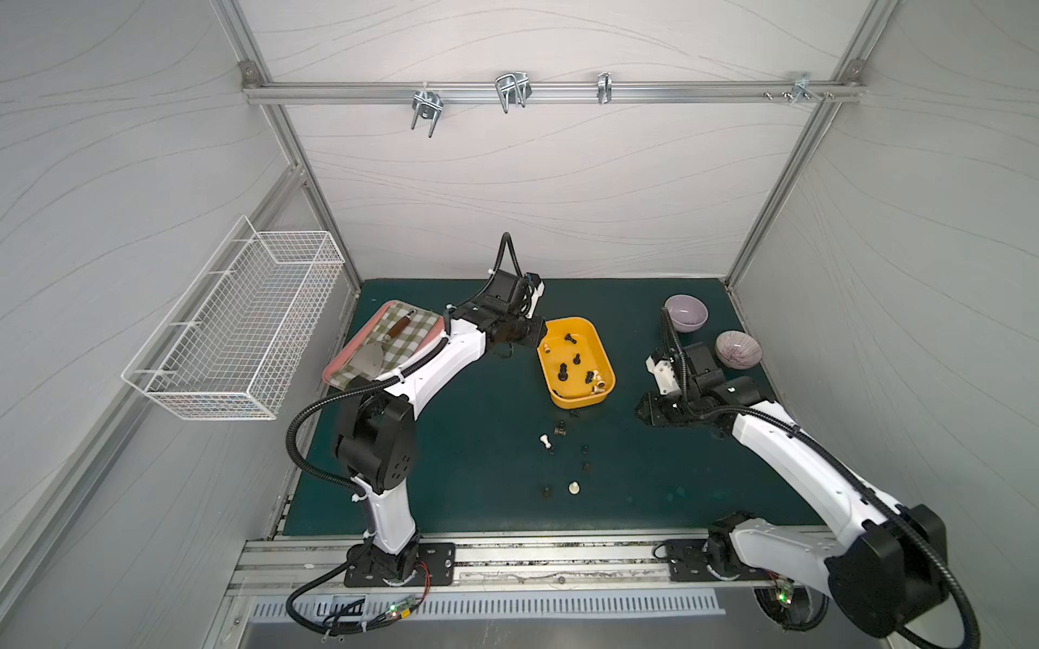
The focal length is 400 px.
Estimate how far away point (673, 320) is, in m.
1.062
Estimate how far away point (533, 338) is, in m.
0.797
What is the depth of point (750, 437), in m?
0.541
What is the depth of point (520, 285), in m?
0.711
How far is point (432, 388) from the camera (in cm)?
54.3
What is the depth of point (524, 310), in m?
0.759
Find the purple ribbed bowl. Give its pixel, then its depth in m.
(737, 350), 1.055 m
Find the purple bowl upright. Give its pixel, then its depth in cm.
(686, 314), 112.0 cm
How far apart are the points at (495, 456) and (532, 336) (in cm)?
30.4
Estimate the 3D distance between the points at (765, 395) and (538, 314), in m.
0.422
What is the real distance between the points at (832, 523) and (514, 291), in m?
0.531
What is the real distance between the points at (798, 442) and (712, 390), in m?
0.122
